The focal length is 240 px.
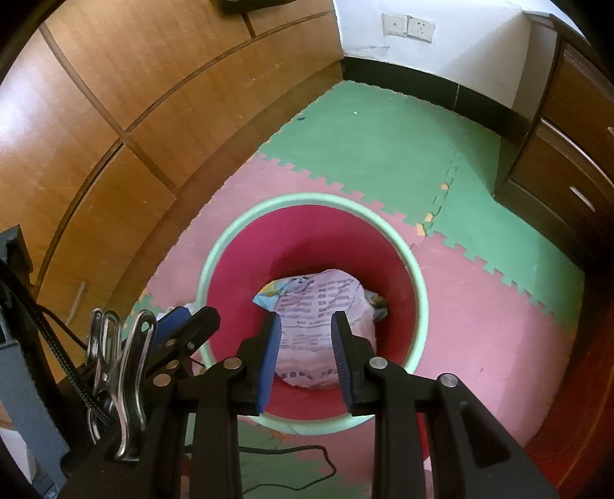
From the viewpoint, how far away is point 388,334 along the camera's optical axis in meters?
0.299

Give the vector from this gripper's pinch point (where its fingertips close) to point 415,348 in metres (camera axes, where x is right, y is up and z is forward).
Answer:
(0.093, -0.042, 0.050)

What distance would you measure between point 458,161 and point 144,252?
0.918m

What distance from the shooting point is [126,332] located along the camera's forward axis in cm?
55.3

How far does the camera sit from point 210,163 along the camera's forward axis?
585 millimetres

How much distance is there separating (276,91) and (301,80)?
119 millimetres

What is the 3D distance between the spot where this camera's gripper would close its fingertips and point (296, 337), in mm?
185

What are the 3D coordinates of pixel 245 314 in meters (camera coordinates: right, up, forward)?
(-0.093, -0.086, 0.344)

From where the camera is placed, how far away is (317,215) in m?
0.274

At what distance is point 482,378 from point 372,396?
0.473m

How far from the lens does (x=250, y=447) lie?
14.87 inches

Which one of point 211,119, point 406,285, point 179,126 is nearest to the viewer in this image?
point 406,285

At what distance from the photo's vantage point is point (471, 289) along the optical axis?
40.9cm

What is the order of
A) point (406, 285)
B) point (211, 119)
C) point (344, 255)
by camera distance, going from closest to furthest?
point (406, 285), point (344, 255), point (211, 119)

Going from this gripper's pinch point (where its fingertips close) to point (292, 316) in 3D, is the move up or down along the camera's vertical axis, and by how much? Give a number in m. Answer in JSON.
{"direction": "down", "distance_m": 0.043}

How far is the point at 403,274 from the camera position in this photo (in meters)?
0.229

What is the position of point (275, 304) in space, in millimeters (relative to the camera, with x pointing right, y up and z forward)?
(-47, -71, 349)

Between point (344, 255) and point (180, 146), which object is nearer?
point (344, 255)

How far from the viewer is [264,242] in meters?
0.306

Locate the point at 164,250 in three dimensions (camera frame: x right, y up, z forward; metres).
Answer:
(-0.419, 0.022, 0.606)

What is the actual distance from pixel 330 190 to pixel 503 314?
51.1 cm

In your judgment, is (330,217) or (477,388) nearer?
(330,217)

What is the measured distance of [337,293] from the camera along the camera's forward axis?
31.1 centimetres

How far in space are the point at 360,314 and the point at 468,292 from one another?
292 mm

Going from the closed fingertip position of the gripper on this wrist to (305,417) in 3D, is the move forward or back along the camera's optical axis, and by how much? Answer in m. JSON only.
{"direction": "forward", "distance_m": 0.056}

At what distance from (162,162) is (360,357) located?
1.852ft
